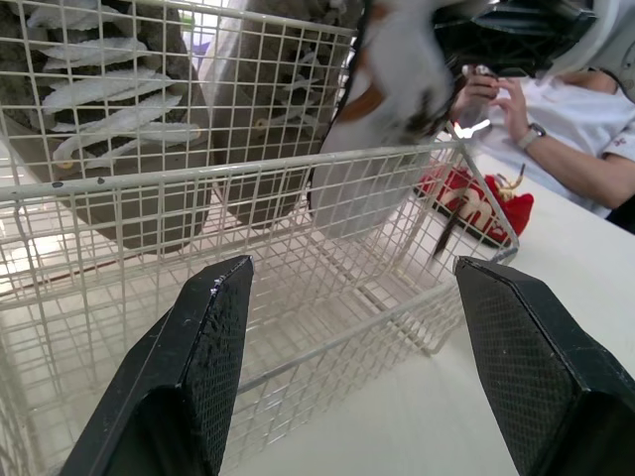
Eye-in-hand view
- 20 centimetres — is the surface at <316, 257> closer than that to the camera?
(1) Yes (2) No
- (2)
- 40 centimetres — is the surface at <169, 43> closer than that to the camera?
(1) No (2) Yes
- (2)
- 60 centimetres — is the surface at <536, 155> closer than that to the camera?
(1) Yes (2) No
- (2)
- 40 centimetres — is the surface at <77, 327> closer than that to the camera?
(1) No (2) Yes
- (2)
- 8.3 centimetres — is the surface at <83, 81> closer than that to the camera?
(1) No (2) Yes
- (1)
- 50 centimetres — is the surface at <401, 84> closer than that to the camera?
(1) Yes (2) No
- (1)
